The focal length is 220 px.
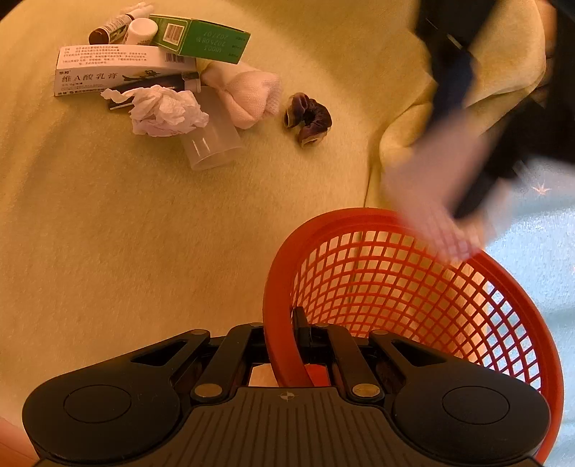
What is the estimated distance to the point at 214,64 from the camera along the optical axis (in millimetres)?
166

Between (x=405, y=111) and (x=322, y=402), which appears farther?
(x=405, y=111)

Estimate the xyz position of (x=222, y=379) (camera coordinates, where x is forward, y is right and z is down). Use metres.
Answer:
(0.060, -0.020, 0.041)

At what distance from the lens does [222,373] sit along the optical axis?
0.209 ft

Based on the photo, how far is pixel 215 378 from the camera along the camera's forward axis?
6.1 centimetres

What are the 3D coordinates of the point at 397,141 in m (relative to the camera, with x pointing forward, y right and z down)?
(0.330, 0.190, -0.181)

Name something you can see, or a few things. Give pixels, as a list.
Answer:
- yellow-green blanket (107,234)
- white sock (248,93)
- white jar (142,30)
- purple scrunchie (307,119)
- crumpled tissue (165,111)
- white medicine box (119,70)

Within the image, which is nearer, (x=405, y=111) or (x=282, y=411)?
(x=282, y=411)

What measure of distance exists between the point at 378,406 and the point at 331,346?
0.037 metres

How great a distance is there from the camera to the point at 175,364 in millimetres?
65

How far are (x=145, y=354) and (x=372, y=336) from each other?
9.4 centimetres

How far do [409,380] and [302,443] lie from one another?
0.039m

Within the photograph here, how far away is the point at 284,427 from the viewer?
4.3cm

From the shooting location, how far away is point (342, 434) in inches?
1.57

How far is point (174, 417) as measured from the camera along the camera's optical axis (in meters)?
0.042

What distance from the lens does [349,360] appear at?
7.1 cm

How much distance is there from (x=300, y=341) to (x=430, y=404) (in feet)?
0.202

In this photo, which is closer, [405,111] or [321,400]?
[321,400]
